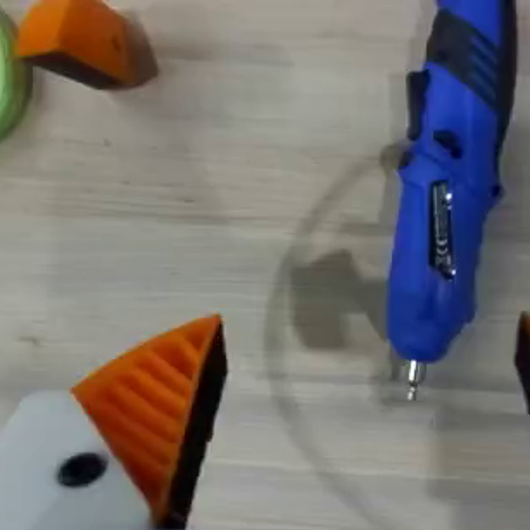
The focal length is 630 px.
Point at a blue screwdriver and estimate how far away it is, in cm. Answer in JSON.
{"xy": [463, 83], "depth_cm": 31.1}
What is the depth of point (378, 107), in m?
0.351
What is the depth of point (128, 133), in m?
0.358
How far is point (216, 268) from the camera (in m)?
0.368
